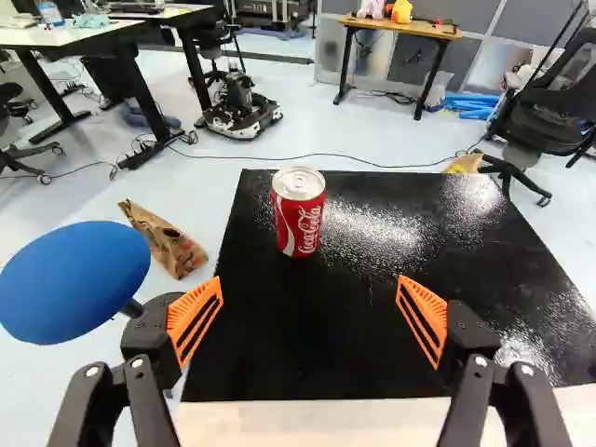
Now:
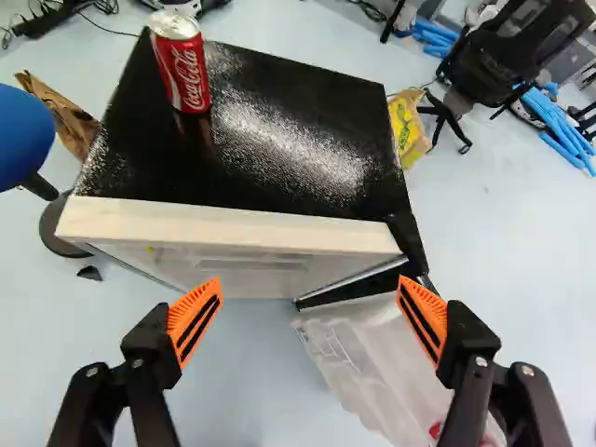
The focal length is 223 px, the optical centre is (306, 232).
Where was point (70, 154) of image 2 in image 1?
[157, 263]
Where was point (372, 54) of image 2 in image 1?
[412, 133]
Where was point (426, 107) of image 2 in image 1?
[483, 167]
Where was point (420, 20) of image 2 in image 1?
[449, 93]
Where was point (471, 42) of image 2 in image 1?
[521, 101]
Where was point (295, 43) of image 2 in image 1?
[338, 138]
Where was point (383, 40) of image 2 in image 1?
[417, 118]
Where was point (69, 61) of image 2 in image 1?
[160, 184]
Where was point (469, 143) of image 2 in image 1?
[548, 195]
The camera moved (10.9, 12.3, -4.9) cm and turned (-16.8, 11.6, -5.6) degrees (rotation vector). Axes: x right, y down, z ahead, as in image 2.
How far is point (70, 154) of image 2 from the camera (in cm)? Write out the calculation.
In image 1: (157, 263)
Lens distortion: too large to triangulate
Estimated depth ≈ 102.3 cm
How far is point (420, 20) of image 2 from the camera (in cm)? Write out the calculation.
In image 1: (449, 93)
Lens distortion: too large to triangulate
Estimated depth ≈ 226.7 cm
